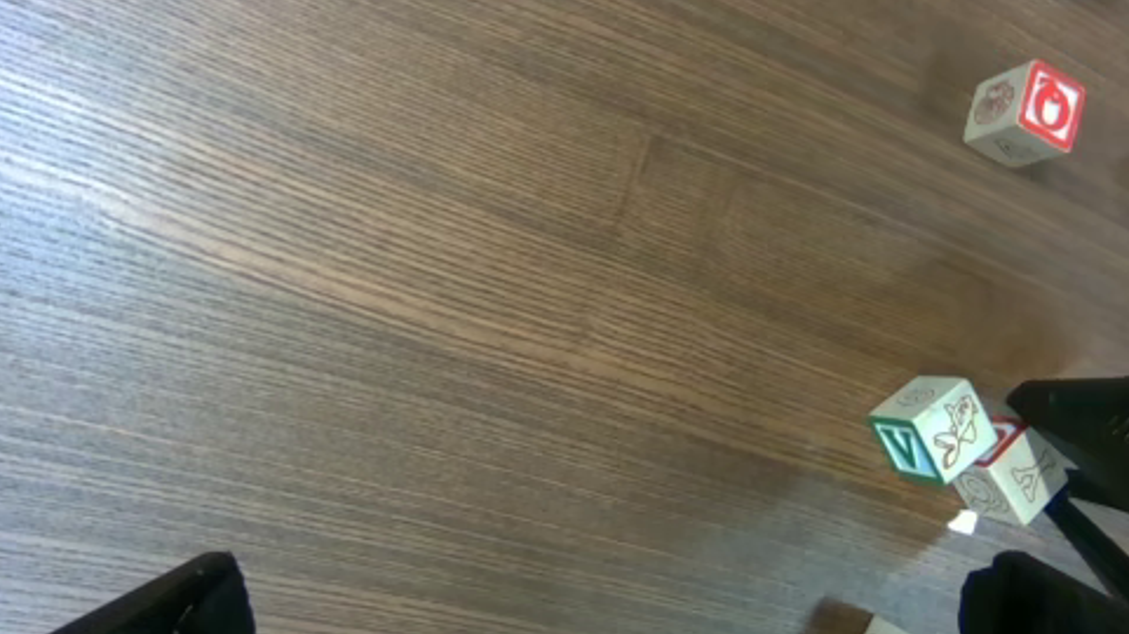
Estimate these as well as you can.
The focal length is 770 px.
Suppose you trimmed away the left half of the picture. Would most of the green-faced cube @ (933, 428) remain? yes
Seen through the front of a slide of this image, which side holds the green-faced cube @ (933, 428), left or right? right
